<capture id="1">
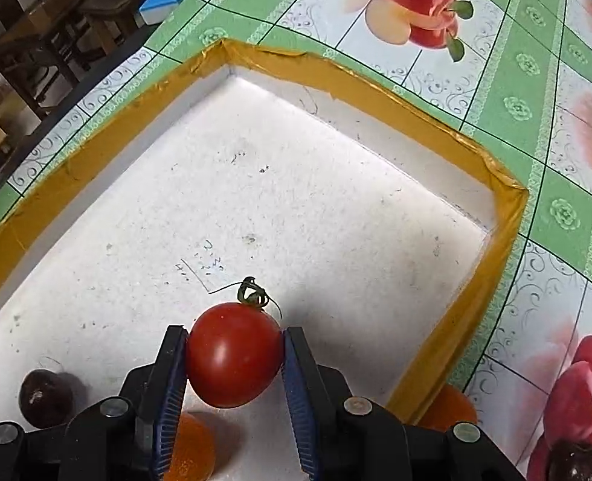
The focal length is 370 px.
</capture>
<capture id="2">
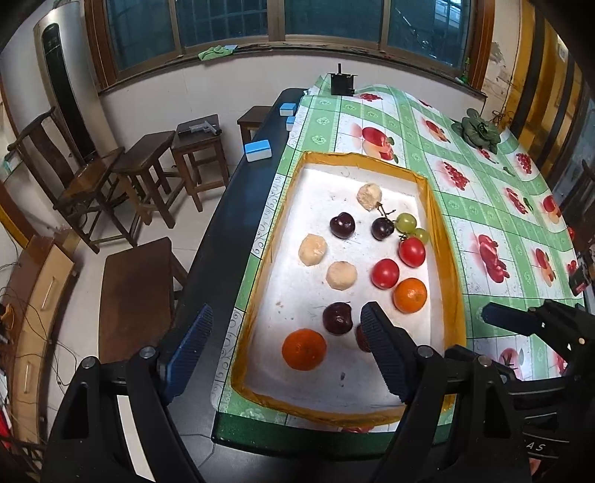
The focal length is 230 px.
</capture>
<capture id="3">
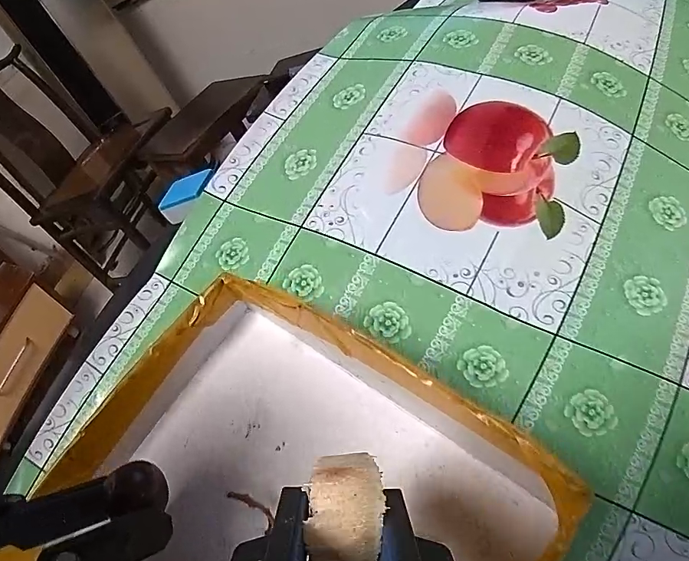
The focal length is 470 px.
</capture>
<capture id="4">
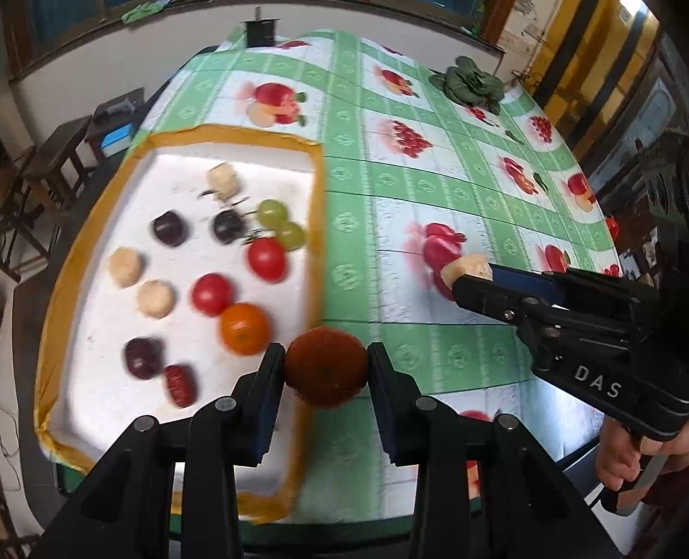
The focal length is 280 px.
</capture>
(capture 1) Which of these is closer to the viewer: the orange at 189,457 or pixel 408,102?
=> The orange at 189,457.
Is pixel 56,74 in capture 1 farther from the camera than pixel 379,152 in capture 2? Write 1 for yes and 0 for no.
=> 1
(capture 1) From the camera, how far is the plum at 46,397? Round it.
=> 13 centimeters.
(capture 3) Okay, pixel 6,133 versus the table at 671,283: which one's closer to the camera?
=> The table at 671,283.
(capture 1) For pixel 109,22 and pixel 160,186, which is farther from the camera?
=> Pixel 109,22.
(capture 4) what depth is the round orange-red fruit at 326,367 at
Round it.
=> 10 centimeters.
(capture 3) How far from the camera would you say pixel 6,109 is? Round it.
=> 117 centimeters.
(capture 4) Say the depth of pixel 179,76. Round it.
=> 26 centimeters.
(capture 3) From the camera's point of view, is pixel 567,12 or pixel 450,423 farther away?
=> Pixel 567,12.
